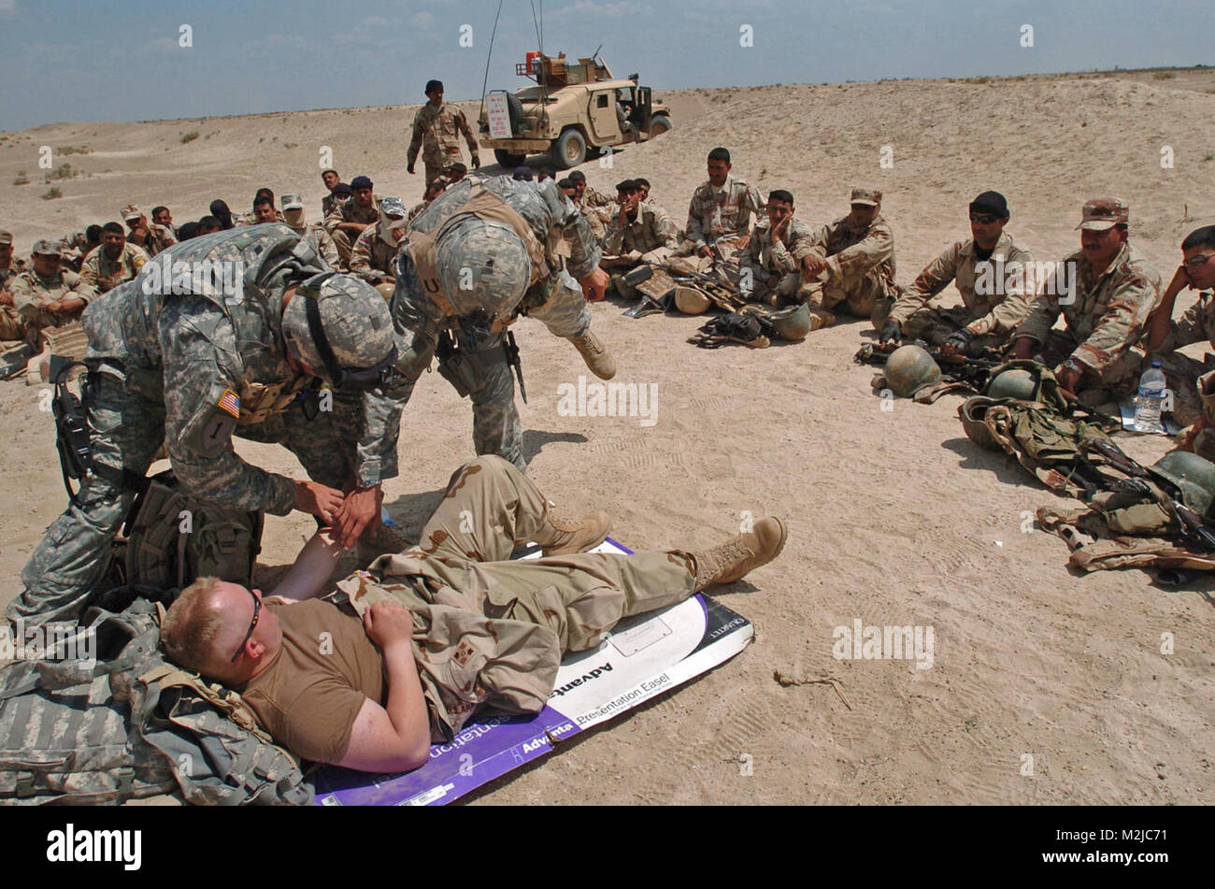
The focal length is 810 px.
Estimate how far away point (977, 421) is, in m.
4.793
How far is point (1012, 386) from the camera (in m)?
4.965
